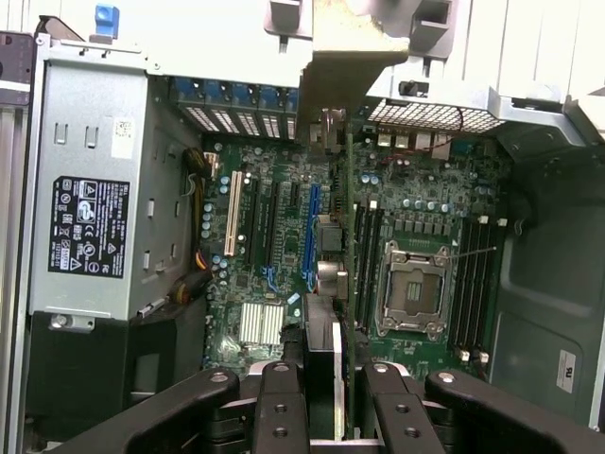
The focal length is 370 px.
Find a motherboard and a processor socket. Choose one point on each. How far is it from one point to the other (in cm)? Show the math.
Motherboard: pixel (429, 217), depth ≈ 39.3 cm
Processor socket: pixel (414, 278), depth ≈ 39.3 cm
Gap across the image ≈ 6.7 cm
Depth gap = 39.3 - 39.3 = 0.0 cm
Distance = √(gap across the image² + depth gap²) = √(6.7² + 0.0²) = 6.7 cm
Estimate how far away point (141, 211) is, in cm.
25.6
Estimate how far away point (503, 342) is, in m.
0.381
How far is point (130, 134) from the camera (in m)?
0.244
